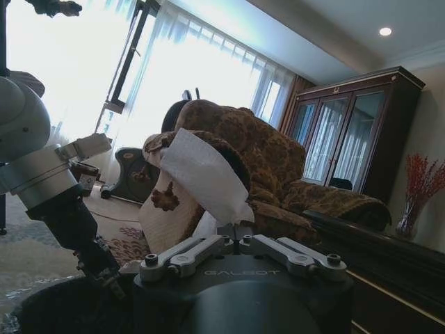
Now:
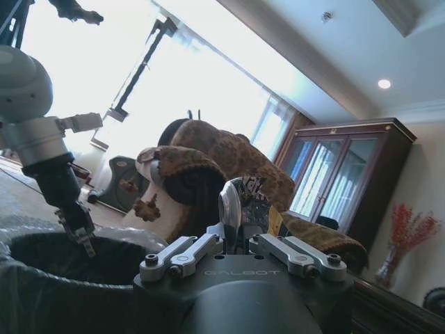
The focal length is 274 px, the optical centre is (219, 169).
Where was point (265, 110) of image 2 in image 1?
[262, 79]
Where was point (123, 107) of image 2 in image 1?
[119, 98]
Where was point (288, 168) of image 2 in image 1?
[294, 134]
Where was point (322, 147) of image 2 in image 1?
[326, 108]
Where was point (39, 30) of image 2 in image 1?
[20, 31]
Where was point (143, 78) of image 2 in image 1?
[134, 64]
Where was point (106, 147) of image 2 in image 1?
[110, 140]
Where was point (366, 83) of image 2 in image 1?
[366, 33]
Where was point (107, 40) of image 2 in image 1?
[90, 30]
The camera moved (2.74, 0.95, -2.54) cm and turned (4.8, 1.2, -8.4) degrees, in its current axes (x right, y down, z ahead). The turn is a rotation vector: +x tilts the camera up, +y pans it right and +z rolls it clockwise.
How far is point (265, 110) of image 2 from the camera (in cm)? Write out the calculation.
Match in image 1: (262, 79)
Lens distortion: small
With the camera's turn undone = (262, 79) rotated by (-4.8, -1.2, 8.4) degrees = (266, 111)
Parallax in x = 266 - 265 = 1 px, too small to triangulate
Depth by eye: about 402.4 cm
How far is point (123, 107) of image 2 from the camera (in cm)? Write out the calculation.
Match in image 1: (119, 98)
Lens distortion: small
With the camera's turn undone = (119, 98) rotated by (-4.8, -1.2, 8.4) degrees = (124, 108)
Parallax in x = 124 - 123 = 1 px, too small to triangulate
Depth by eye: about 330.2 cm
